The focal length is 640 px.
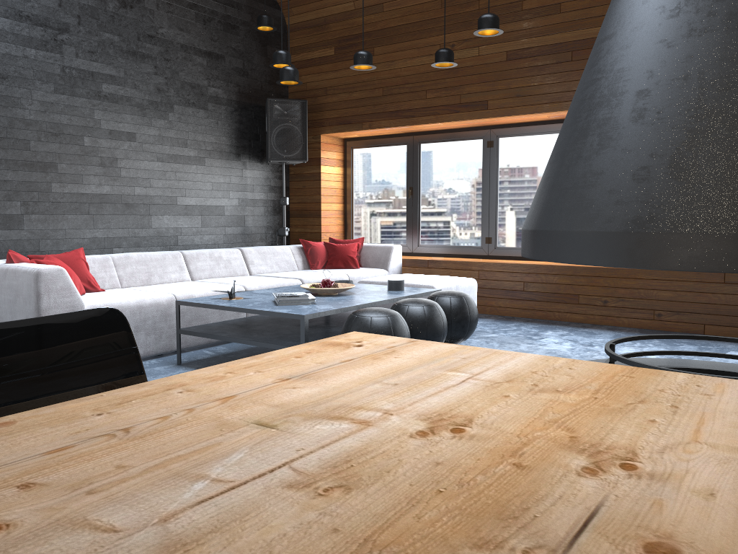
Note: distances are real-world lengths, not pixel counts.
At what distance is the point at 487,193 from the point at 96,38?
4081mm

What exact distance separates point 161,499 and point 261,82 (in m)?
7.34

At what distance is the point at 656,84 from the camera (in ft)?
5.27

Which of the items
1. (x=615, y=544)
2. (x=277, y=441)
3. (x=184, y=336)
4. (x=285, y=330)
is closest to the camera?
(x=615, y=544)

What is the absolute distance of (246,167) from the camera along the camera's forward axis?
287 inches

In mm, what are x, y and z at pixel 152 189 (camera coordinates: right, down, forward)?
(-2127, -847, 6276)

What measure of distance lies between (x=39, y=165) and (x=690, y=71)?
5.21 m

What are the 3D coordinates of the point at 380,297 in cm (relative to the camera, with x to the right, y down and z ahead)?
(8, 15, 438)

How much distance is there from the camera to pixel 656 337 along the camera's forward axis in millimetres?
2284

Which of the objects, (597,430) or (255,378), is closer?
(597,430)

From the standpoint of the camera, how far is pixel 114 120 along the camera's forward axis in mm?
5900

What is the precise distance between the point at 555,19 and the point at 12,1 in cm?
464

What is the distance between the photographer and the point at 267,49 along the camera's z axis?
24.5 feet

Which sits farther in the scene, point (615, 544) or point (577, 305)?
point (577, 305)

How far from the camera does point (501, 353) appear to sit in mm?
1180

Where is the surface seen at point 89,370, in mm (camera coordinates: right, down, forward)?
(-442, 150, 1012)

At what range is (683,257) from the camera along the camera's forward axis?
1.47 metres

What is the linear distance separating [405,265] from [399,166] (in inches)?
50.2

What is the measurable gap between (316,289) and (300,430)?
367cm

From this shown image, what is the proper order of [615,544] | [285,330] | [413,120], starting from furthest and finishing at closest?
[413,120]
[285,330]
[615,544]

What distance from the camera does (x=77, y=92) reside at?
18.4 ft

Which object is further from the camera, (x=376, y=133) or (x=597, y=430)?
(x=376, y=133)

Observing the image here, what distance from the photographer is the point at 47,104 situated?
5388mm
